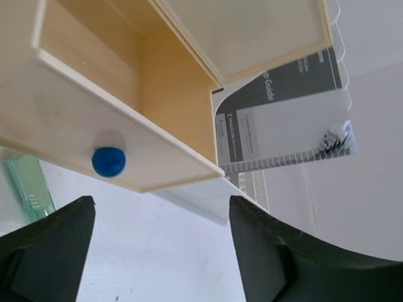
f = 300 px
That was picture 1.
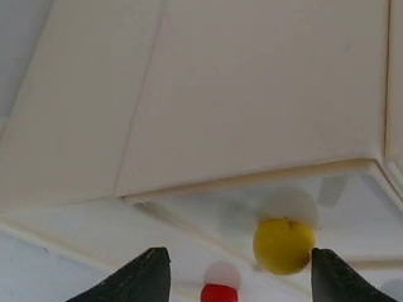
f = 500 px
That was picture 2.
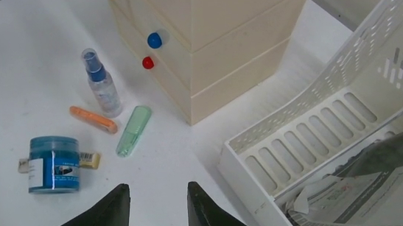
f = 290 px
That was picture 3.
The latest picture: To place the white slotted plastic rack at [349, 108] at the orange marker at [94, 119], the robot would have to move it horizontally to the left in the image.
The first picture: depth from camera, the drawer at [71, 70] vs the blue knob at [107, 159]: closer
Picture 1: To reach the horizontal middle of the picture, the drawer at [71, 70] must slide right.
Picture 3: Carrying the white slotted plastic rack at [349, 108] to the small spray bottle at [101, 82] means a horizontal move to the left in the frame.
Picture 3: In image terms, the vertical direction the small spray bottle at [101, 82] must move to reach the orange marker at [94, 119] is down.
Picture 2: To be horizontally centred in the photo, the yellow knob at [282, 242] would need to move left.
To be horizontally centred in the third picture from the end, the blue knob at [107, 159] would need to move right.
